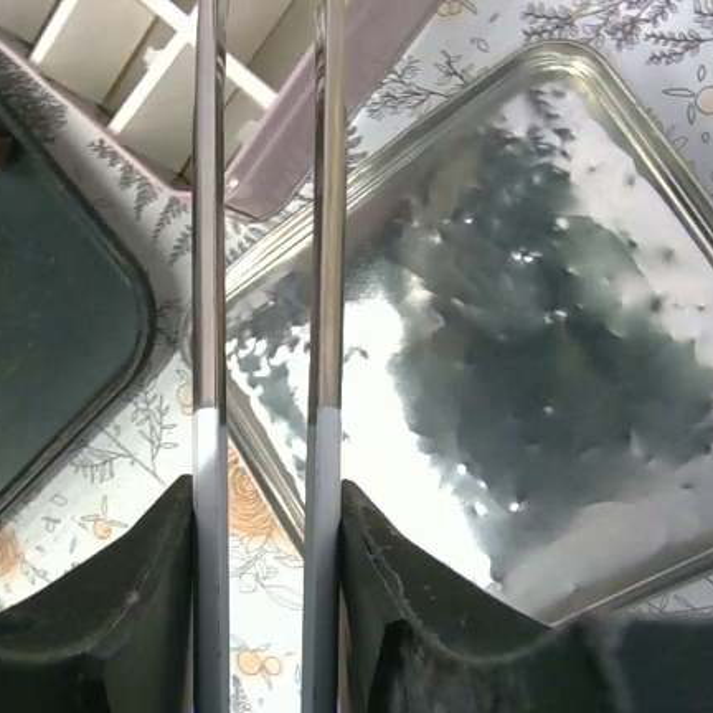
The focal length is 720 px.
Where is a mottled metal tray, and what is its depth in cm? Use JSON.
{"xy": [608, 433], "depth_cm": 25.5}
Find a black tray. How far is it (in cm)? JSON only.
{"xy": [0, 334], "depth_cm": 33.6}
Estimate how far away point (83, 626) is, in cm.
7.2
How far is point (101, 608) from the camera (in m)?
0.078
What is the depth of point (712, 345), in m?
0.242
